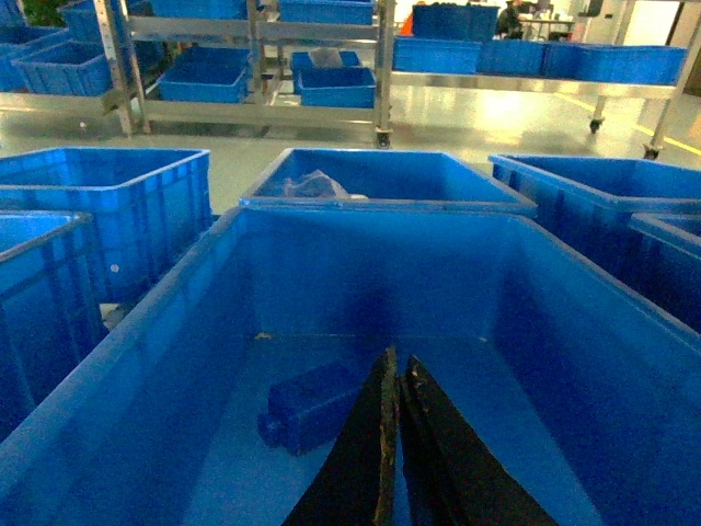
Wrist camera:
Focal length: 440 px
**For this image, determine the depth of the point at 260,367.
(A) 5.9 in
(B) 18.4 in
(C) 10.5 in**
B

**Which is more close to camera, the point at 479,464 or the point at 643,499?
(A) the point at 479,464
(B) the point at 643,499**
A

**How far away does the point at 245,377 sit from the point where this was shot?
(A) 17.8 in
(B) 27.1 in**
A

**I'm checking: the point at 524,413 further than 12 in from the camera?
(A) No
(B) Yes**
B

